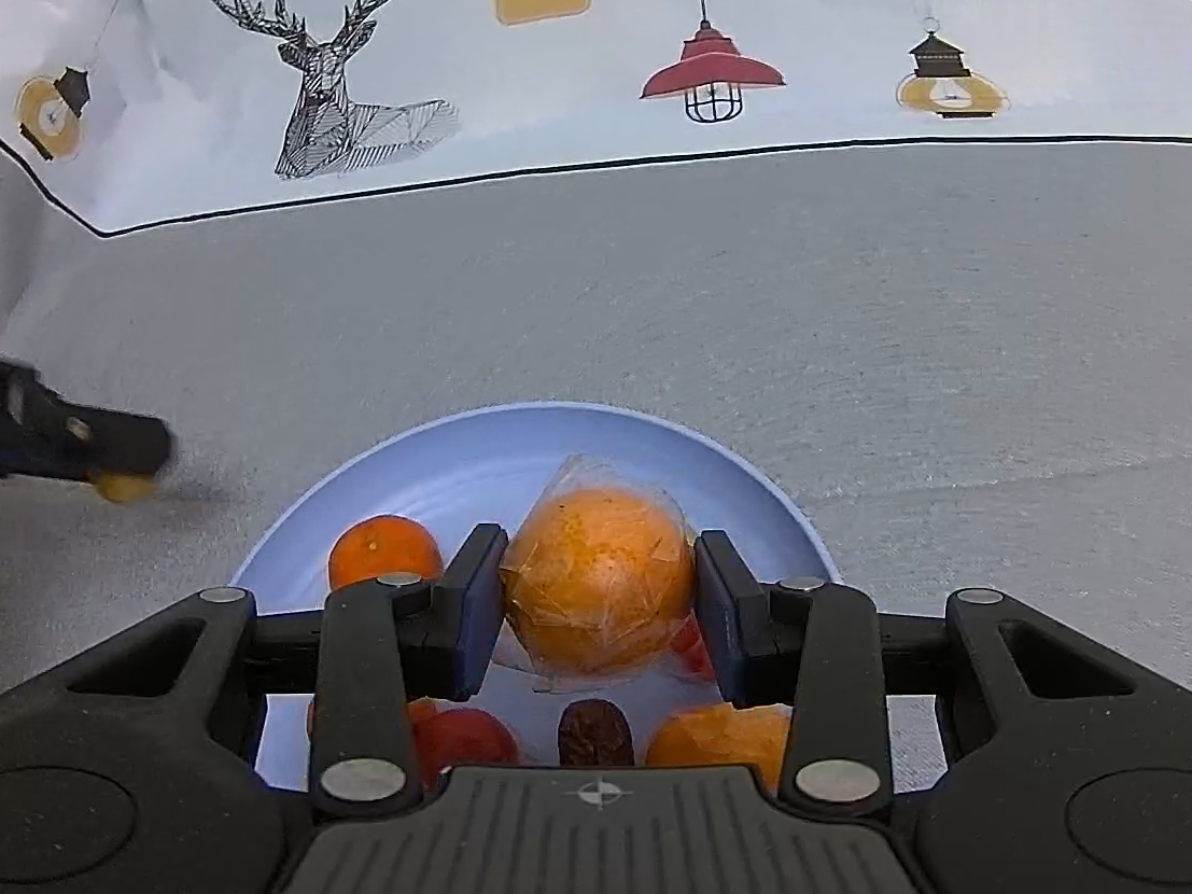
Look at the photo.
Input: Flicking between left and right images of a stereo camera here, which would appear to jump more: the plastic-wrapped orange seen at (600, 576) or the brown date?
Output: the plastic-wrapped orange
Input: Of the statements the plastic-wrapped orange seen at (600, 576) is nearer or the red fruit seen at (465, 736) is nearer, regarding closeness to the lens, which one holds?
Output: the plastic-wrapped orange is nearer
